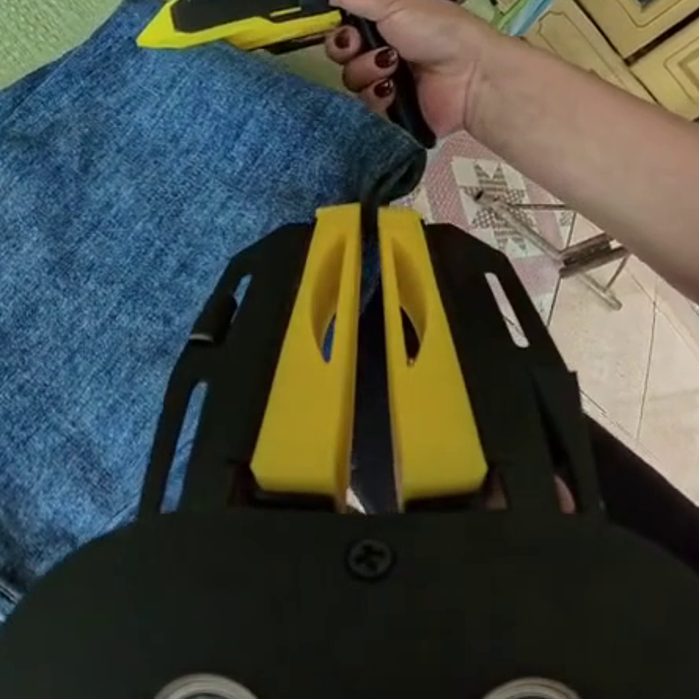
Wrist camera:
Range to pixel (x=512, y=230)?
[A] 11ft
[B] 3ft
[C] 1ft
[D] 6ft

[D]

If you measured straight from pixel (x=512, y=230) to pixel (x=591, y=333) with a ruler, what would you get?
[A] 2ft
[B] 1ft
[C] 5ft
[D] 3ft

[A]

I'm checking: pixel (x=591, y=333) further than 10ft from the camera?
[A] No
[B] Yes

[A]

How far into the scene is pixel (x=594, y=365), counting from the camera?
[A] 11ft
[B] 3ft
[C] 2ft
[D] 6ft

[D]

Tell me the distance from the viewpoint to pixel (x=671, y=7).
[A] 15ft
[B] 4ft
[C] 8ft
[D] 2ft

[B]

Less than 10ft from the camera: is that where pixel (x=607, y=321) is?
[A] Yes
[B] No

[A]

i need the depth for pixel (x=698, y=5)
In feet, please. No need to be exact.

4ft

I'd like the distance from the camera to pixel (x=591, y=352).
[A] 6ft
[B] 10ft
[C] 4ft

[A]

